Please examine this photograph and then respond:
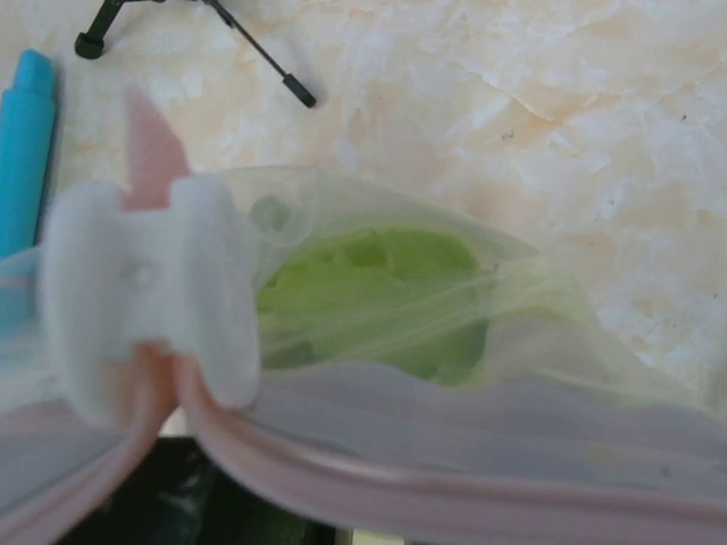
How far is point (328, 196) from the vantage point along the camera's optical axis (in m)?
0.291

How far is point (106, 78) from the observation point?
1.228 ft

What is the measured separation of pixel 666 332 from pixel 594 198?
0.249 feet

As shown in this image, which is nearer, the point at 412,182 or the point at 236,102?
the point at 412,182

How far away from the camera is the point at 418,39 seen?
0.293 m

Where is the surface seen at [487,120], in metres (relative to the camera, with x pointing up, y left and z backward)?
(0.085, -0.070, -0.273)

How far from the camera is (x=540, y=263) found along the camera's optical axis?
10.03 inches

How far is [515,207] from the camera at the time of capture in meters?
0.263

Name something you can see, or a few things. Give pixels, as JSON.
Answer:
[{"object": "white slider", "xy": [149, 290]}]

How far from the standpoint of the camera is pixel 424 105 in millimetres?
287

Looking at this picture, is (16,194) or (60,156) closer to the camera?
(16,194)

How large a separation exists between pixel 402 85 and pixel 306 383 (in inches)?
9.33

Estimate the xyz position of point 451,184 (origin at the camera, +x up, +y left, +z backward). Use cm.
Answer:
(5.0, -5.0, -27.7)

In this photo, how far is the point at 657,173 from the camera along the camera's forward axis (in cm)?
24.1

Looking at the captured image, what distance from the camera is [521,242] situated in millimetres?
260

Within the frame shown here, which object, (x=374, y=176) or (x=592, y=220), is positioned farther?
(x=374, y=176)

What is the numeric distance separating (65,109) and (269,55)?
0.575 ft
